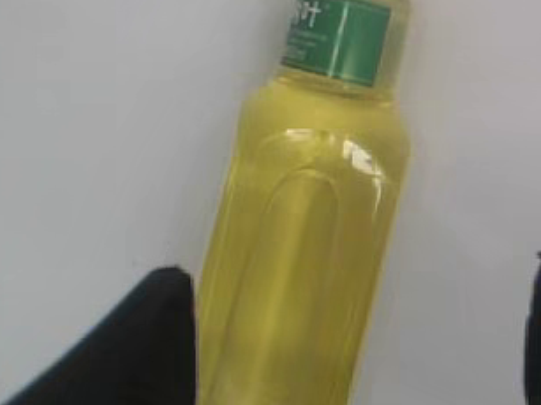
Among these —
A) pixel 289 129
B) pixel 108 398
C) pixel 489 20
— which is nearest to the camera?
pixel 108 398

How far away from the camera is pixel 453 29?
0.322 m

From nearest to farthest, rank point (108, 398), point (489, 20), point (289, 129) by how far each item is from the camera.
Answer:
point (108, 398) → point (289, 129) → point (489, 20)

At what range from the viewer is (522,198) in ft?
1.088

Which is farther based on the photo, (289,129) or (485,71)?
(485,71)

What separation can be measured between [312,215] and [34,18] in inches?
5.30

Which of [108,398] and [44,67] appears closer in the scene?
[108,398]

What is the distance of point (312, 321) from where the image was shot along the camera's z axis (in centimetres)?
29.2

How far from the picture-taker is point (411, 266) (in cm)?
33.9

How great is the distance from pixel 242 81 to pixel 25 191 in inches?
3.62

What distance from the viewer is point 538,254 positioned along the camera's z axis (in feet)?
1.099

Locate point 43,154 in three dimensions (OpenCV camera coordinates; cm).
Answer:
(-8.6, -1.9, 33.9)

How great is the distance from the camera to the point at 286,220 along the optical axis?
0.284 meters

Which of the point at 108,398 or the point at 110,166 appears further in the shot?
the point at 110,166

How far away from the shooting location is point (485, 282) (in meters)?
0.338

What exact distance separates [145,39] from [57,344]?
12.2 cm

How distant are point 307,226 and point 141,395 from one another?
188mm

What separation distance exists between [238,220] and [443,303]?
0.100 meters

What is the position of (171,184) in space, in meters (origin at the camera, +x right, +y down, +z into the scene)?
(-0.038, -0.007, 0.338)

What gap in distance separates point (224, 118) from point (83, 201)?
0.204 feet

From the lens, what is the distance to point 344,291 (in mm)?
292

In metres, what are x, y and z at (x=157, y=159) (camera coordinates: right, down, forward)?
(-0.043, -0.017, 0.337)

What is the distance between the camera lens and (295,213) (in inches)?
11.17
